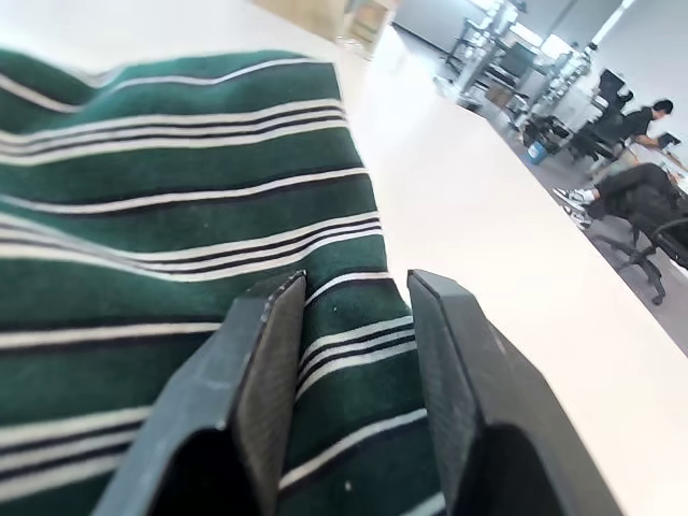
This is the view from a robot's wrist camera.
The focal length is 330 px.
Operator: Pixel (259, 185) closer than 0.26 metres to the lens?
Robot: Yes.
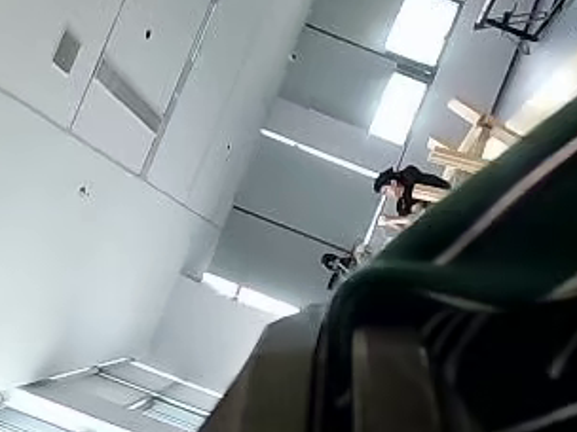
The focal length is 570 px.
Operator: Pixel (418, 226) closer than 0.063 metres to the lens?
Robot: No.
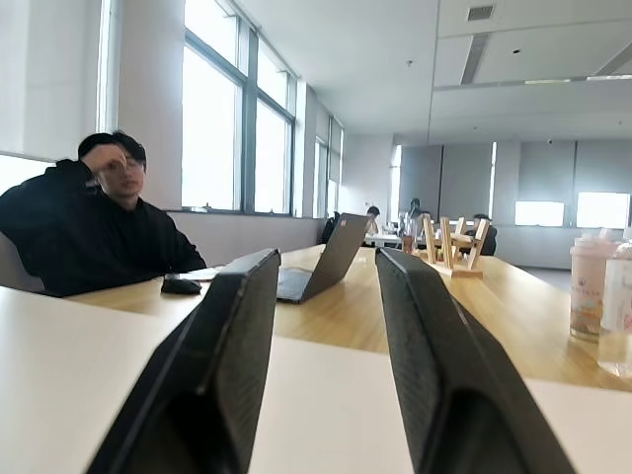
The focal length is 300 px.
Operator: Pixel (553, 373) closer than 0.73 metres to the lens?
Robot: Yes.
